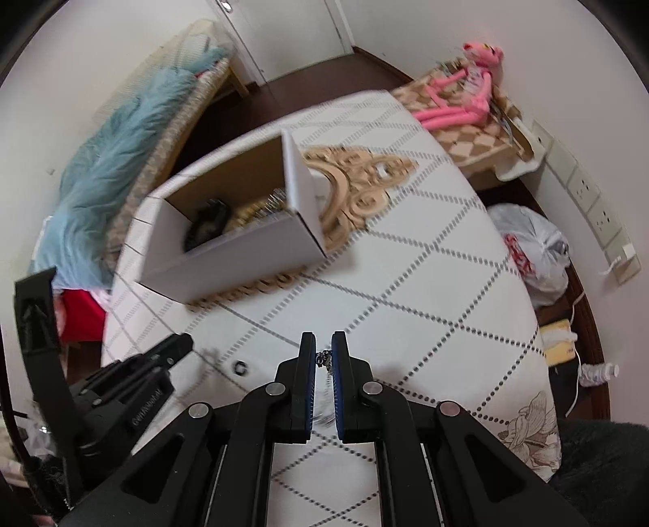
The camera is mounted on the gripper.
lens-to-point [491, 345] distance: 0.147 meters
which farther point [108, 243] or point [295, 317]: point [108, 243]
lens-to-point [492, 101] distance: 0.462 meters
